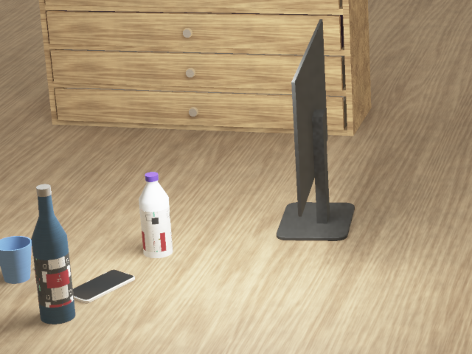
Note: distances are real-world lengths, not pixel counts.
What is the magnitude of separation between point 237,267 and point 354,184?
561 mm

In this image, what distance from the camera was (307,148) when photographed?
3.549 m

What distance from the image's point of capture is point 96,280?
3.487 meters

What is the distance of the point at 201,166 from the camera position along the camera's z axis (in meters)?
4.159

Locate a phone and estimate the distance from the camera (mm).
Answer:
(101, 285), 3459 mm

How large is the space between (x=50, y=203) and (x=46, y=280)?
16.6 cm

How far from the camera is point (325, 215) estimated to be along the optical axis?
12.146ft

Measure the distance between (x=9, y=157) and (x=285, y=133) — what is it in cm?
77.5

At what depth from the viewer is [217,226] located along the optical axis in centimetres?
375.9

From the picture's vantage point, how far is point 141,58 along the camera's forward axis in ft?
14.419

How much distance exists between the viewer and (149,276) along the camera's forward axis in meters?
3.508

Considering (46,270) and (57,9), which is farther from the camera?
(57,9)

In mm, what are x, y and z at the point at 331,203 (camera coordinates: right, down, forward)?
(236, 65, 3829)

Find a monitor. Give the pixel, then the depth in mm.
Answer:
(313, 155), 3651 mm

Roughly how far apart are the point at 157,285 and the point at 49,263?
11.91 inches

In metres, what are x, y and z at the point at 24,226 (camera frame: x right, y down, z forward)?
(-0.523, 0.123, 3.835)

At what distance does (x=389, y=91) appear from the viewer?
183.46 inches

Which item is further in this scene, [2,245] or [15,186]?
[15,186]
